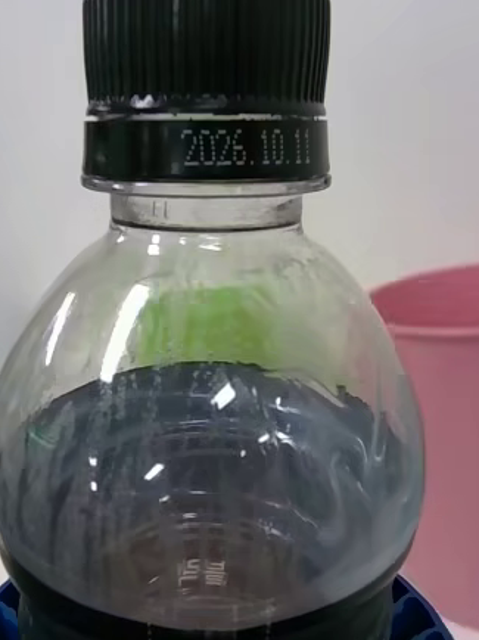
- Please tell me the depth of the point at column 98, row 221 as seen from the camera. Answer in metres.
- 0.839 metres
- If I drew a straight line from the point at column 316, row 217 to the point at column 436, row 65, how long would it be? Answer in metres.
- 0.168 metres
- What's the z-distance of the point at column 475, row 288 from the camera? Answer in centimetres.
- 46.5 centimetres
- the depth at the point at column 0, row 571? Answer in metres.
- 0.553 metres
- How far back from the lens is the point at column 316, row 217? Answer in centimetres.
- 58.5 centimetres
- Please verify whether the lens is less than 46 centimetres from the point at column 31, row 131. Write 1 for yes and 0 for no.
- 0
